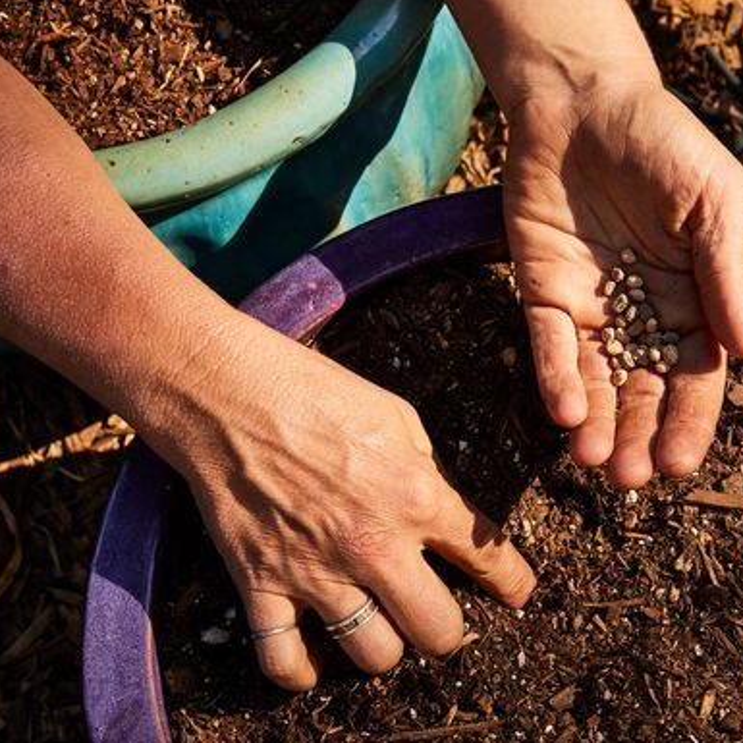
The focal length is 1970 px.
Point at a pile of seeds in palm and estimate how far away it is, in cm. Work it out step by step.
Location: (633, 325)
Edge pixels: (620, 251), (645, 369)
Span in pixels = sqrt((645 - 620)^2 + (369 - 251)^2) = 121 px
True span ≈ 5.4 cm
Distance from the camera = focal length * true span / span in pixels = 1970 * 5.4 / 121 = 87.9 cm
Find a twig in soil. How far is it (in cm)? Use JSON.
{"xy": [4, 516], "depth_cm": 108.0}
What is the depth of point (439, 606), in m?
0.836
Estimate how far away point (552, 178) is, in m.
0.887
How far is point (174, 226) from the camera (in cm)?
97.1
